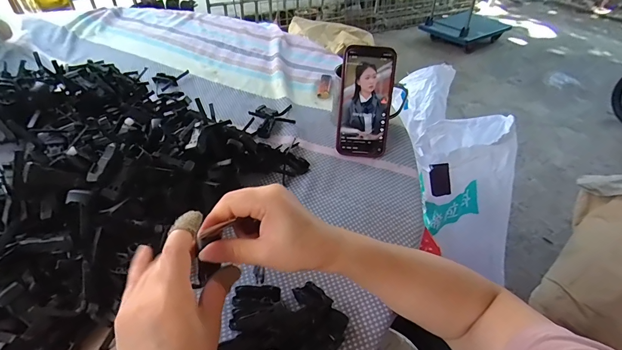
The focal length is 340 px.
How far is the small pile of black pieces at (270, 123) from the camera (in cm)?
57.0
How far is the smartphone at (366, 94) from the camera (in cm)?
50.8
